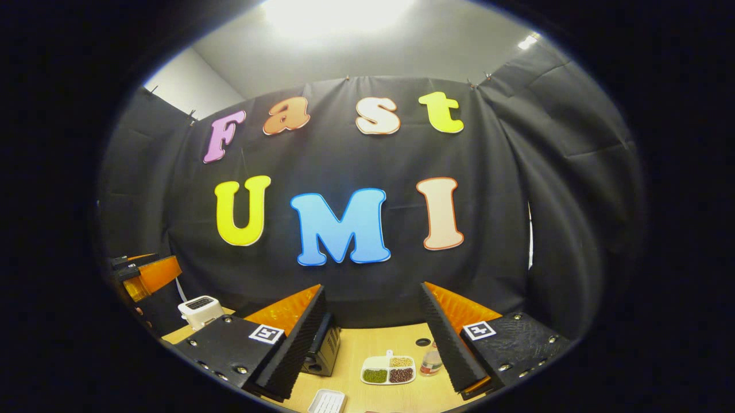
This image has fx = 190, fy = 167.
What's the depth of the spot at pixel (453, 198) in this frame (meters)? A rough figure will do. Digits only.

0.63

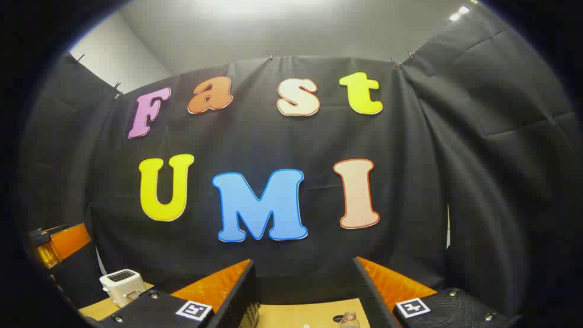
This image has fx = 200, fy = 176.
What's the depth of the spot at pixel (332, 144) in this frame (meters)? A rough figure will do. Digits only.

0.72

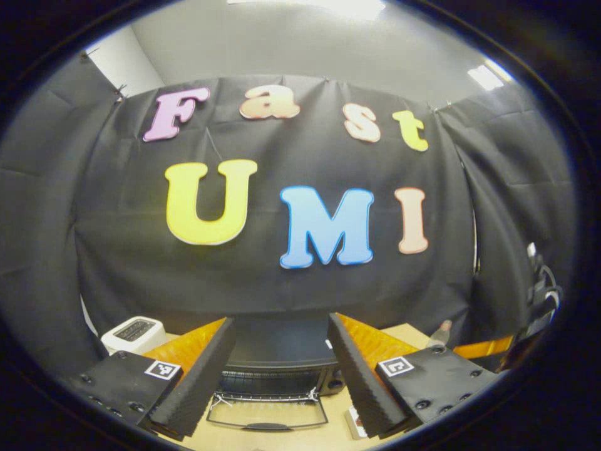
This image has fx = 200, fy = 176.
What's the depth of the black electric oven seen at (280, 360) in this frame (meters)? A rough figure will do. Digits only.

0.33

